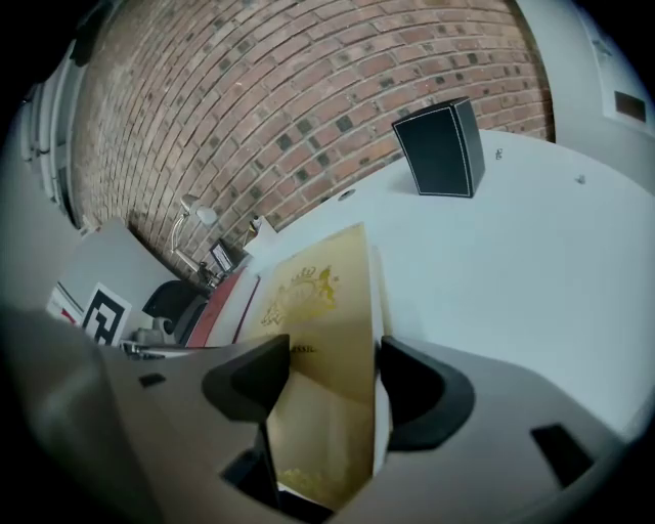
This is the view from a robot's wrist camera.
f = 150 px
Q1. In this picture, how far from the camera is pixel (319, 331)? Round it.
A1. 0.10 m

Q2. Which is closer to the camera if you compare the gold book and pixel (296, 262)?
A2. the gold book

